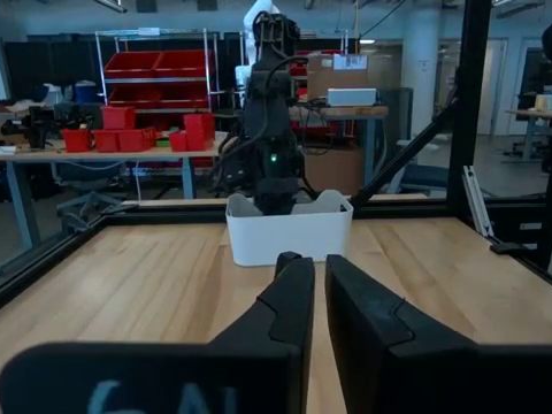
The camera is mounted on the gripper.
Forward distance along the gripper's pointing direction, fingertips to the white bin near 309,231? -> 417 mm
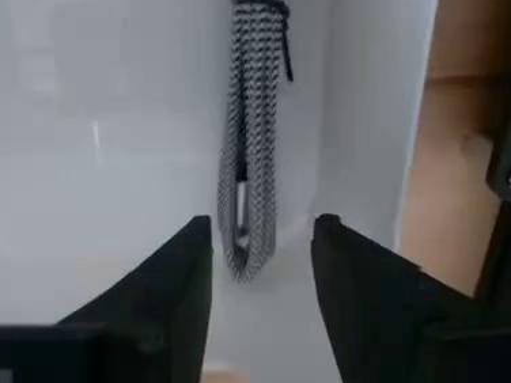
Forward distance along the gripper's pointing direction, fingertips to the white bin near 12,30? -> 44 mm
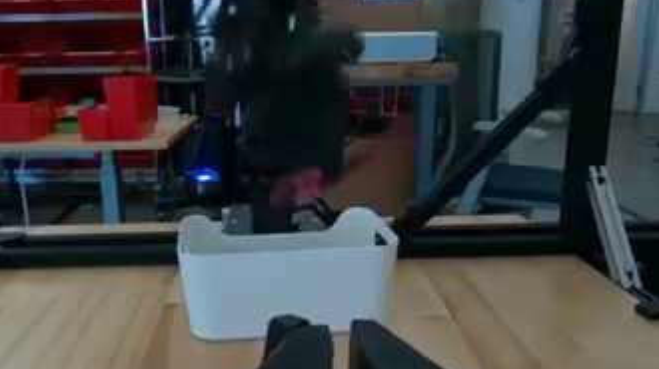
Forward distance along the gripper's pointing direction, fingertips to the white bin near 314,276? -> 416 mm
